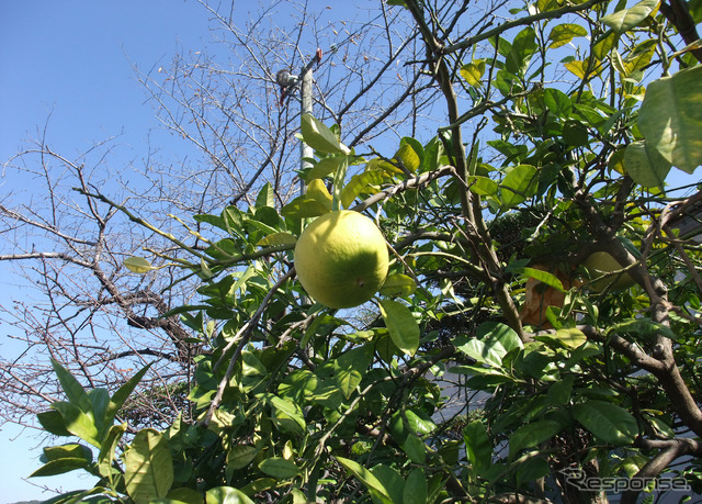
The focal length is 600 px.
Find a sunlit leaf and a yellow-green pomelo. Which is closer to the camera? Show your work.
Sunlit leaf: at (607, 422), depth ≈ 85.2 cm
Yellow-green pomelo: at (341, 259), depth ≈ 73.2 cm
Depths: 73.2 < 85.2
Closer: yellow-green pomelo
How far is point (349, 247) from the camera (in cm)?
73.5
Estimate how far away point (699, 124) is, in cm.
56.1
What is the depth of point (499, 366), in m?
0.938
